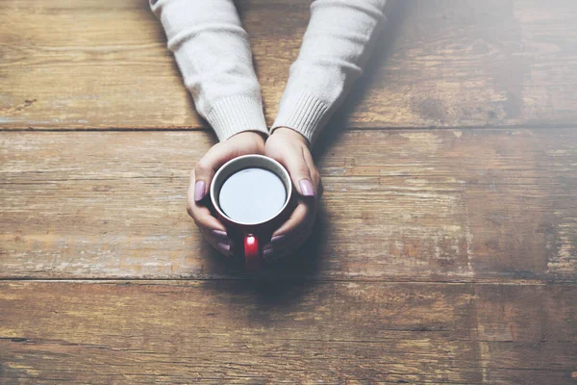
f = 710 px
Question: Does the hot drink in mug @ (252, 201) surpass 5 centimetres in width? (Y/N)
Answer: Y

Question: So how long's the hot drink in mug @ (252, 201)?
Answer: 12.1 centimetres

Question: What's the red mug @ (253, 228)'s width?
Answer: 8.0 centimetres

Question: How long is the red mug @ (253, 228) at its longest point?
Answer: 11.9 centimetres

